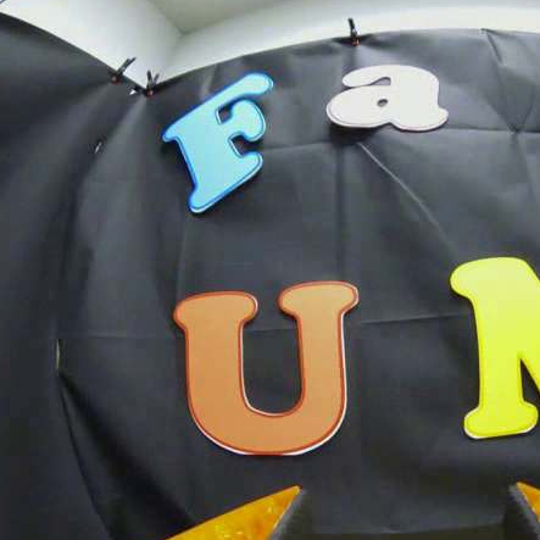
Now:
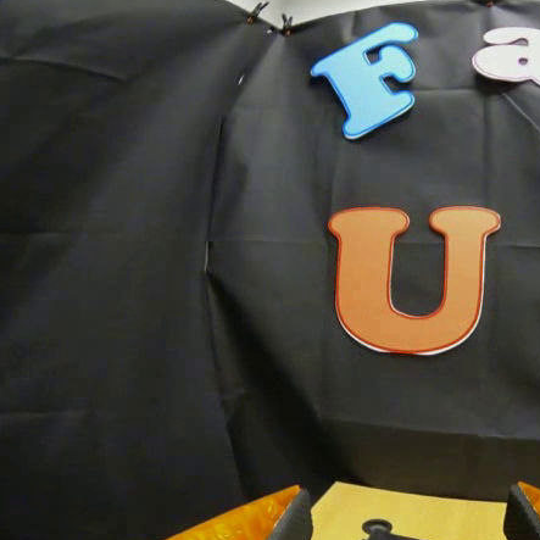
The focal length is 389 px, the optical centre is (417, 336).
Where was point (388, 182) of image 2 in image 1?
[235, 259]
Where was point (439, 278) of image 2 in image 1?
[296, 368]
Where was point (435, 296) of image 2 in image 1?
[294, 389]
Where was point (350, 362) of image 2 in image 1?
[214, 468]
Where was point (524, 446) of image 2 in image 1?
[423, 539]
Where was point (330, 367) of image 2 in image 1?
[195, 474]
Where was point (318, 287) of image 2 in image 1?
[170, 386]
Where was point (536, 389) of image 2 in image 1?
[425, 480]
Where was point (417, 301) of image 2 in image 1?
[275, 396]
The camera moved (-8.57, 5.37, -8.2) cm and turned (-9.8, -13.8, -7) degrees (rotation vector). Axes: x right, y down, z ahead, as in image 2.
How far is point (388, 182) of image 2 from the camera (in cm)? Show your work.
Match in image 1: (235, 259)
Lens distortion: too large to triangulate
Estimated depth: about 71.5 cm
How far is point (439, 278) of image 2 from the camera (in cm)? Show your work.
Match in image 1: (296, 368)
Lens distortion: too large to triangulate
Estimated depth: about 68.8 cm
